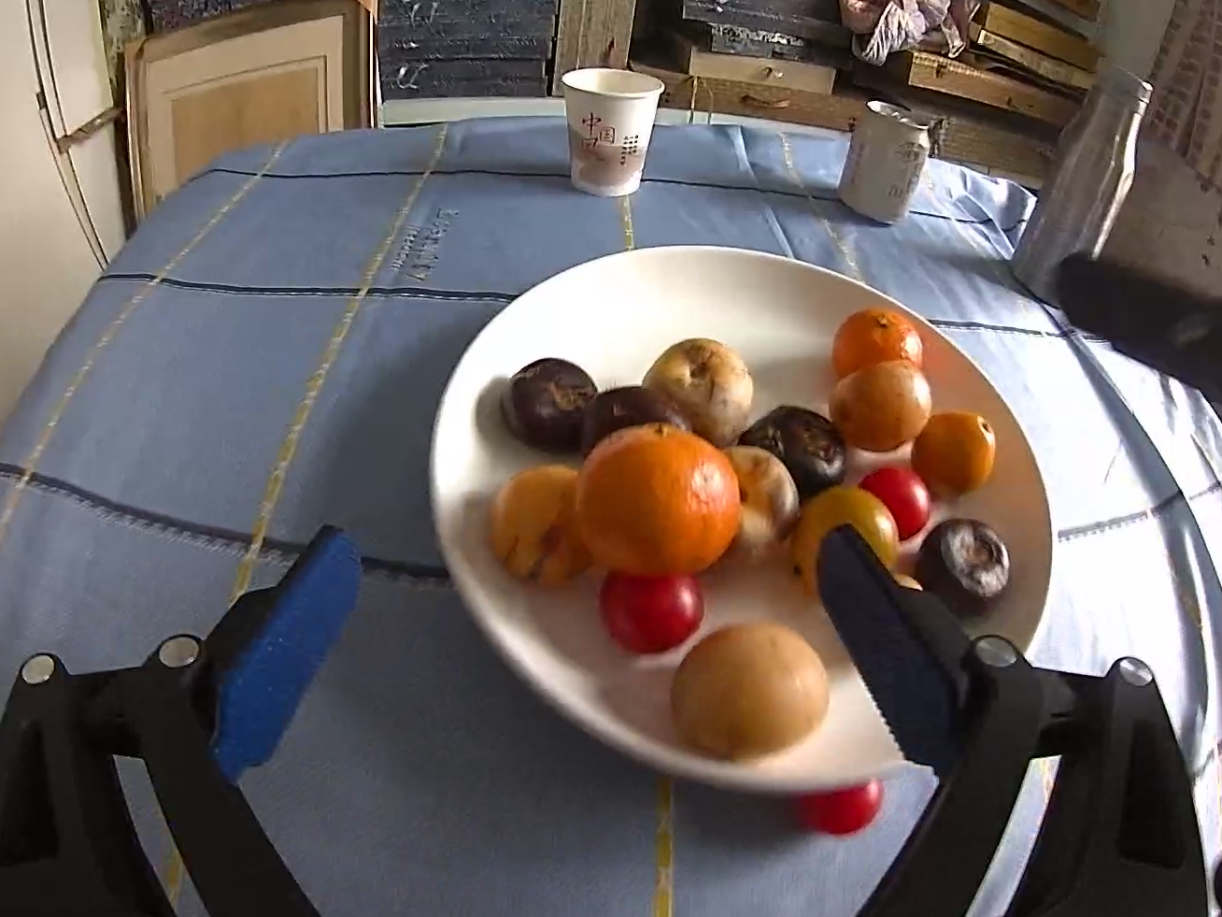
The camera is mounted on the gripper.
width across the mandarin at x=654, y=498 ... 4.6 cm
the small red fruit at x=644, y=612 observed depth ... 15.6 cm
